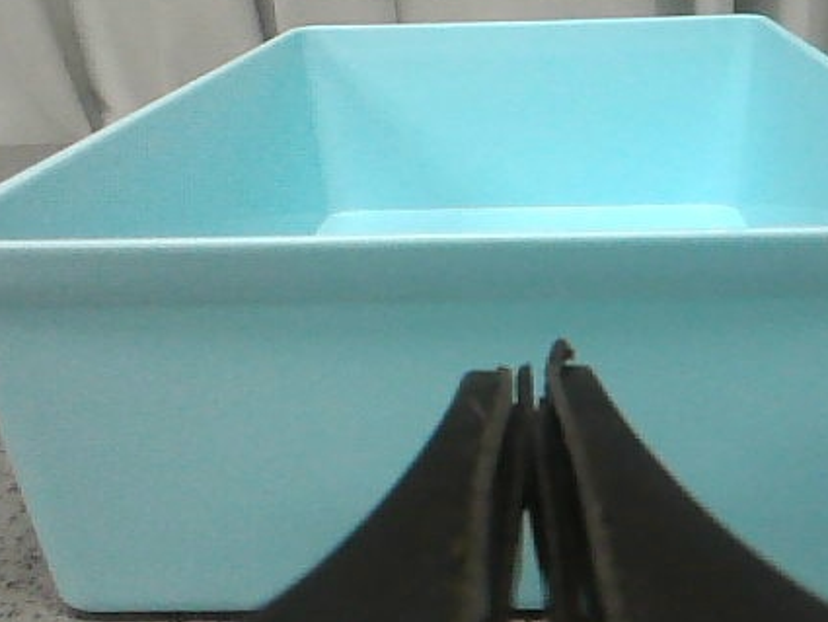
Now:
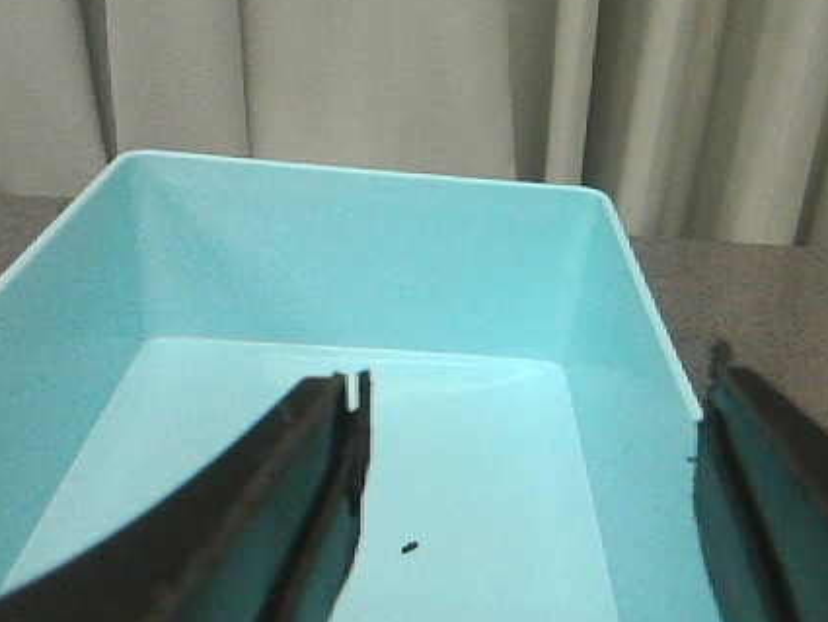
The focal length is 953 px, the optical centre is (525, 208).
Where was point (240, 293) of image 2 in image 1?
[414, 162]
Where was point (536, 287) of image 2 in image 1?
[706, 125]
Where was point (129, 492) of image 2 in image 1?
hidden
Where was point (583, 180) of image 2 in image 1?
hidden
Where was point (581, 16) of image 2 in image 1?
out of view
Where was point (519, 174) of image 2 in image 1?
hidden
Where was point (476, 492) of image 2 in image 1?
hidden
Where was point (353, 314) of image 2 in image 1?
[524, 174]
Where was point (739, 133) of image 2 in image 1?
out of view
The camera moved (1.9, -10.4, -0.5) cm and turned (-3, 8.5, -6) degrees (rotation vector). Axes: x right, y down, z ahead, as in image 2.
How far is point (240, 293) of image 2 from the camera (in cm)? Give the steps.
In image 1: (414, 162)
Lens distortion: small
With the camera's turn undone = (414, 162) rotated by (3, -8.5, 6) degrees = (275, 90)
Shift in y = 90 - 293 = -203 px
Pixels from centre = 90 - 208 = -118 px
Depth = (focal length * move down - pixels from centre * move ahead) / shift = (953 * (-10.4) - (-118) * (-0.5)) / (-203) = (-9911.2 - 59) / (-203) = -9970.2 / (-203) = 49.1 cm
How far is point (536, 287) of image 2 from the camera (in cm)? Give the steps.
In image 1: (706, 125)
Lens distortion: small
With the camera's turn undone = (706, 125) rotated by (3, -8.5, 6) degrees = (573, 88)
Shift in y = 88 - 287 = -199 px
Pixels from centre = 88 - 208 = -120 px
Depth = (focal length * move down - pixels from centre * move ahead) / shift = (953 * (-10.4) - (-120) * (-0.5)) / (-199) = (-9911.2 - 60) / (-199) = -9971.2 / (-199) = 50.1 cm
